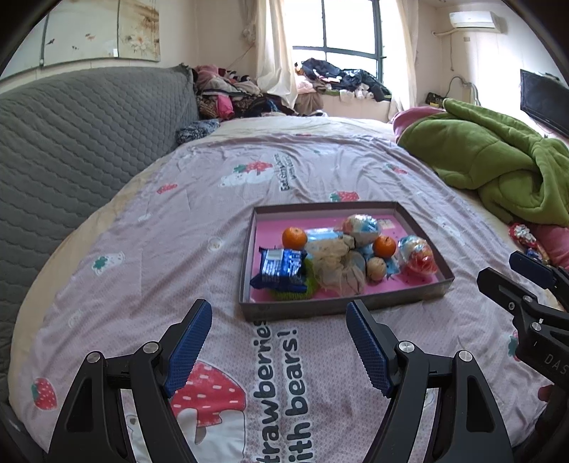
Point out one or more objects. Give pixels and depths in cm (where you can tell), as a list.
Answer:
- shallow box (341, 305)
- grey quilted headboard (71, 142)
- blue snack packet (281, 270): 26.6 cm
- crumpled green blanket (498, 164)
- window (350, 26)
- walnut (376, 269): 27.8 cm

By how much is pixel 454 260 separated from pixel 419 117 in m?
0.707

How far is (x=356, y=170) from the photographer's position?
1.949ft

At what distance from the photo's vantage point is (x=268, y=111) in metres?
1.731

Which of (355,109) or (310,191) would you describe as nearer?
(310,191)

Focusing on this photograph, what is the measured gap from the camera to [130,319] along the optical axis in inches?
9.93

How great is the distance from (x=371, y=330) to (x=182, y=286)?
285 mm

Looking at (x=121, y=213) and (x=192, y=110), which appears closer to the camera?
(x=121, y=213)

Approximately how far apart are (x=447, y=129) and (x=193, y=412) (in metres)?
0.969

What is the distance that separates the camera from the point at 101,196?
56.5cm

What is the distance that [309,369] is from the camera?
0.667ft

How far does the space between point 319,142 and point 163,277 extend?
75.4 cm

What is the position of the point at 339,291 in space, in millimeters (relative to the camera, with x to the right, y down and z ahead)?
(72, 57, 260)

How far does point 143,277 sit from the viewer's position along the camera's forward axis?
31.2cm

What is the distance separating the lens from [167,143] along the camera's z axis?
3.346 feet

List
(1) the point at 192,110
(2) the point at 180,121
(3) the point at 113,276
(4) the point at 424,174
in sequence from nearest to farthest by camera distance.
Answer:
(3) the point at 113,276 → (4) the point at 424,174 → (2) the point at 180,121 → (1) the point at 192,110

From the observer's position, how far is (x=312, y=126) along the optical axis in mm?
1148

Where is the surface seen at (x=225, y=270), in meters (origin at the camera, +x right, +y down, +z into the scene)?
(-0.085, 0.040, 0.327)
